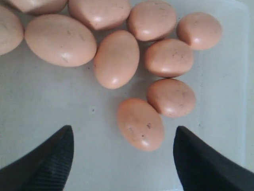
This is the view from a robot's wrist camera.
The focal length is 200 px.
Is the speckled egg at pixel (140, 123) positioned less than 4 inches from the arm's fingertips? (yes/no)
Yes.
